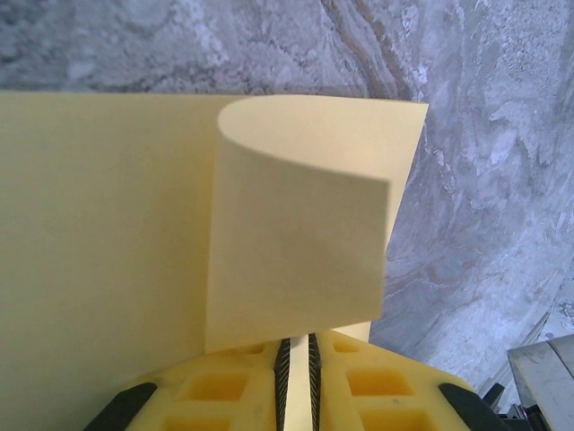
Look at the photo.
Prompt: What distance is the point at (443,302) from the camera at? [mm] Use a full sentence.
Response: The camera depth at the point at (443,302) is 175mm.

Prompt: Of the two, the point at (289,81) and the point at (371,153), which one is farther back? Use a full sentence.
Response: Between the point at (289,81) and the point at (371,153), the one lying at greater depth is the point at (371,153).

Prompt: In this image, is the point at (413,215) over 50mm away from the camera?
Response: yes

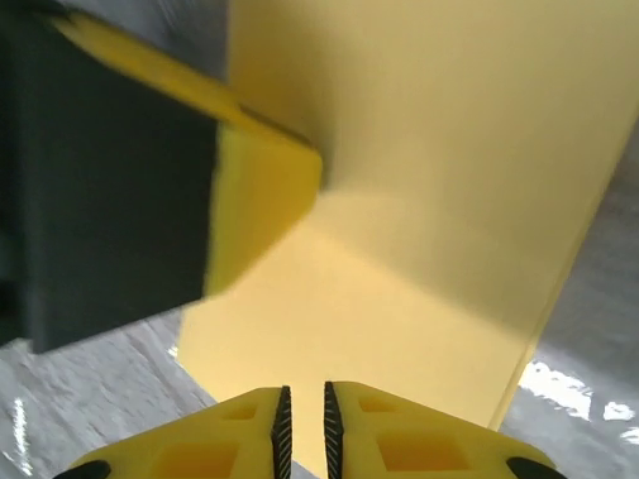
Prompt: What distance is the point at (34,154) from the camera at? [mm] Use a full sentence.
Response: The camera depth at the point at (34,154) is 77mm.

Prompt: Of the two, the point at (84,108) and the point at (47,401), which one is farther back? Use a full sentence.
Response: Between the point at (84,108) and the point at (47,401), the one lying at greater depth is the point at (47,401).

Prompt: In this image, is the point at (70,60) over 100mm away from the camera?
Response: no

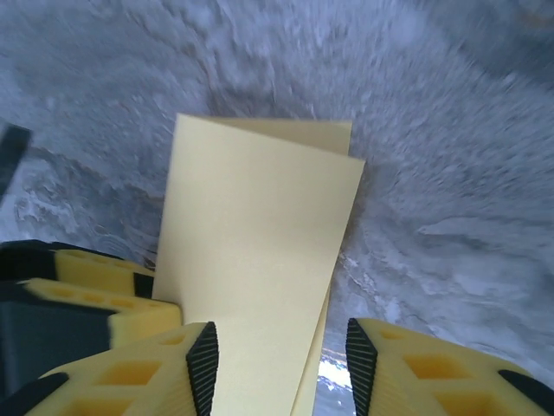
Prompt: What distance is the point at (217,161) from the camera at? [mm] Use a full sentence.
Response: The camera depth at the point at (217,161) is 161mm.

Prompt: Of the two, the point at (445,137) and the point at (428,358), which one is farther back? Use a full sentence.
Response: Between the point at (445,137) and the point at (428,358), the one lying at greater depth is the point at (445,137).

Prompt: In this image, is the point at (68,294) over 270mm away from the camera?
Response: no

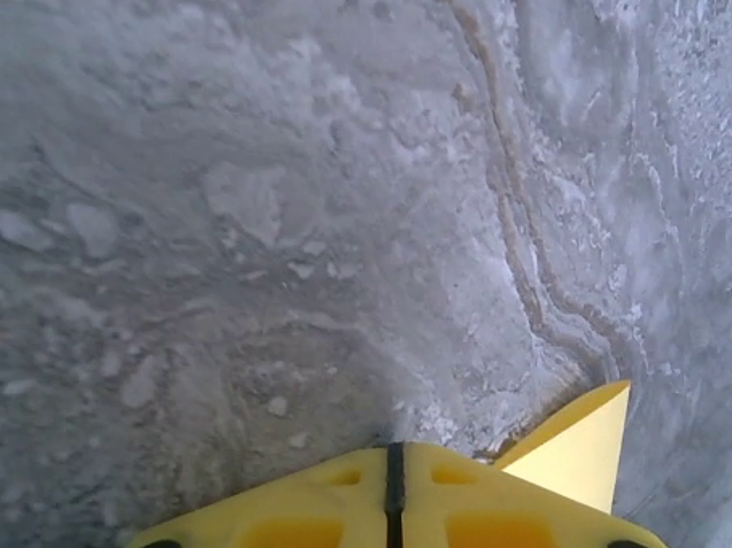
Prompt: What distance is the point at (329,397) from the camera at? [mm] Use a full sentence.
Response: The camera depth at the point at (329,397) is 83mm.

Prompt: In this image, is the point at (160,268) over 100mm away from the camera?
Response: no

